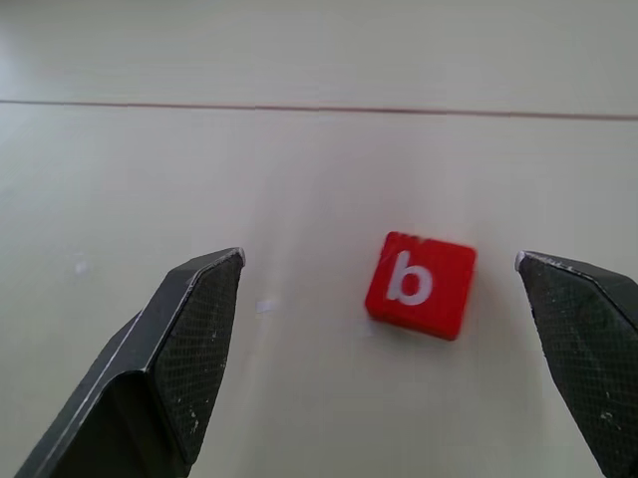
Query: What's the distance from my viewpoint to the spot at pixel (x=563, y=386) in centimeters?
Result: I'd say 7.9 cm.
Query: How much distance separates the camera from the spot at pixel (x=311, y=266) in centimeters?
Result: Looks like 14.2 cm.
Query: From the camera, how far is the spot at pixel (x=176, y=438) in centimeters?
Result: I'd estimate 6.3 cm.
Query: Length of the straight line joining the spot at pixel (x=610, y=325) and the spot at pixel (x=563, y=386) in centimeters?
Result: Roughly 2.0 cm.
